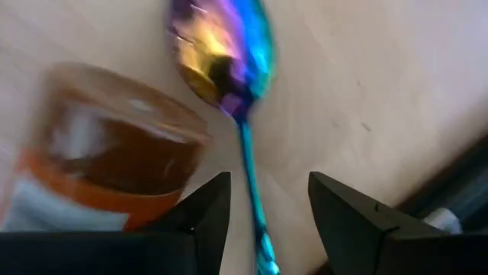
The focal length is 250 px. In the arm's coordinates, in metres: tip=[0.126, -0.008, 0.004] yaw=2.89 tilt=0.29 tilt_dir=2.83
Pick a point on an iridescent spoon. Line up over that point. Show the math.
Iridescent spoon: pixel (224, 53)
Spot straight below the gripper: (257, 164)
Error right in the image ≈ -0.019 m
Error up in the image ≈ 0.054 m
Image right, in the arm's axes = (cos(yaw), sin(yaw)) = (cos(2.89), sin(2.89)) = (-0.969, 0.249)
Image up, in the arm's axes = (-sin(yaw), cos(yaw)) = (-0.249, -0.969)
Move = error right × image right + error up × image up = -0.019 × (-0.969, 0.249) + 0.054 × (-0.249, -0.969) = (0.005, -0.057) m
Target = tip + move = (0.126, -0.008) + (0.005, -0.057) = (0.131, -0.065) m
Length of the move = √(0.005² + (-0.057)²) = 0.057 m
Already lined up (within 0.02 m)? 0.057 ≥ 0.02, so no
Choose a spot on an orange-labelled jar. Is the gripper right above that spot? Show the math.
Orange-labelled jar: pixel (99, 164)
Spot straight below the gripper: (257, 164)
Error right in the image ≈ -0.058 m
Error up in the image ≈ 0.028 m
Image right, in the arm's axes = (cos(yaw), sin(yaw)) = (cos(2.89), sin(2.89)) = (-0.969, 0.249)
Image up, in the arm's axes = (-sin(yaw), cos(yaw)) = (-0.249, -0.969)
Move = error right × image right + error up × image up = -0.058 × (-0.969, 0.249) + 0.028 × (-0.249, -0.969) = (0.049, -0.042) m
Target = tip + move = (0.126, -0.008) + (0.049, -0.042) = (0.175, -0.050) m
Length of the move = √(0.049² + (-0.042)²) = 0.065 m
Lined up (within 0.02 m)? 0.065 ≥ 0.02, so no
